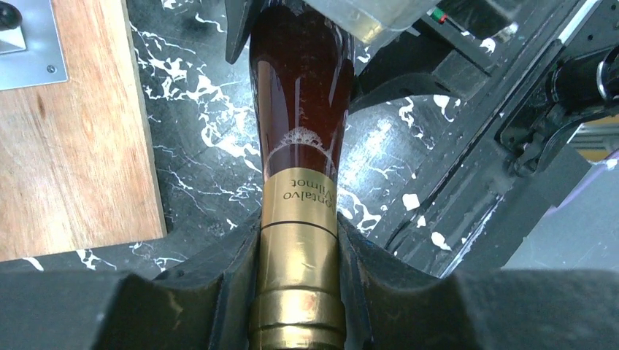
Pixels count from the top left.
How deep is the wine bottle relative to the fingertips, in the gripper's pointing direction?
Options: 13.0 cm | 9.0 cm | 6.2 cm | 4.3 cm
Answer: 6.2 cm
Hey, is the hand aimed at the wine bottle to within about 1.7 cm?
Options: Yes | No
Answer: No
